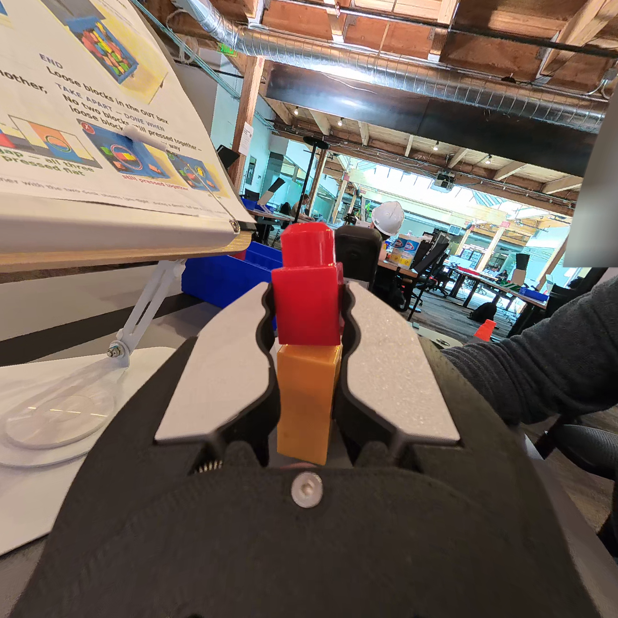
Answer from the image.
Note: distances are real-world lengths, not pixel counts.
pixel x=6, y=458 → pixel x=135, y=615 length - 8.7 inches
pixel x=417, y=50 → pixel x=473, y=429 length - 187.7 inches
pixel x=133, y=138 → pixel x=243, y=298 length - 6.4 inches
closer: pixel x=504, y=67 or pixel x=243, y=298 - pixel x=243, y=298
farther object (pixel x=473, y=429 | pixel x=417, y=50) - pixel x=417, y=50
